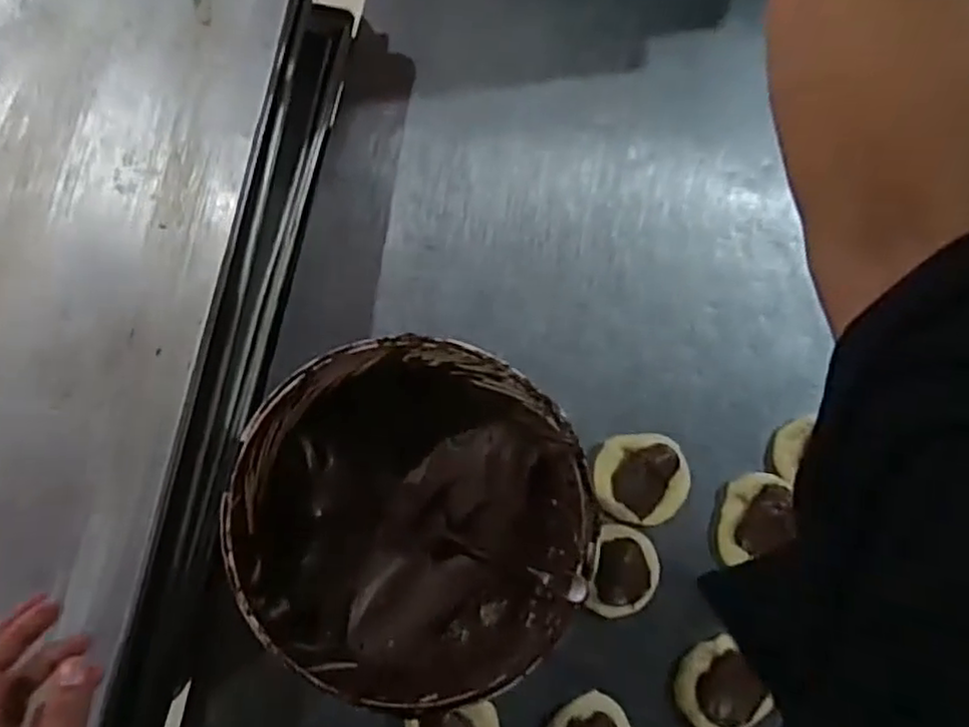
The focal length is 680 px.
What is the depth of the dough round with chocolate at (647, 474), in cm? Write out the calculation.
Endpoints: (591, 480), (691, 480)
Real span ≈ 8.2 cm
Span in the image = 691 − 591 = 100 px
Distance from the camera = focal length × real span / span in the image = 680 × 8.2 / 100 = 55.8 cm
